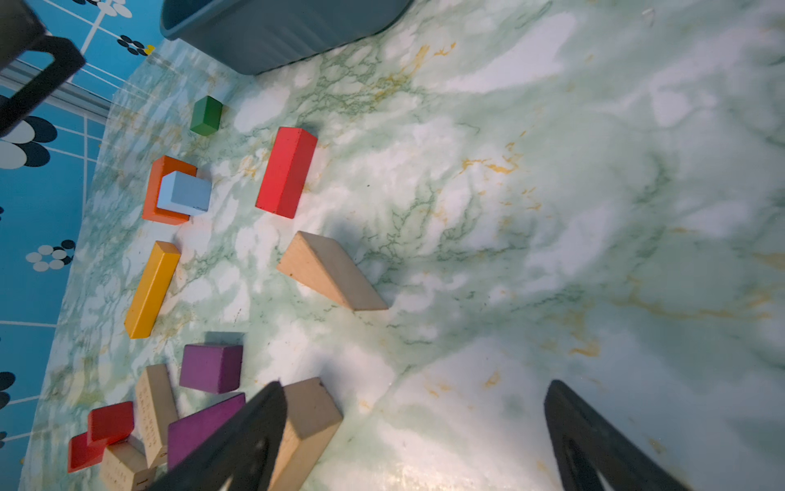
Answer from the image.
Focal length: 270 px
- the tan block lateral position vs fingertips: Left 2 inches
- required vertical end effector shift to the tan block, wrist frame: Down 2 inches
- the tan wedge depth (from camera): 5 inches
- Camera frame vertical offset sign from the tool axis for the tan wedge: Up
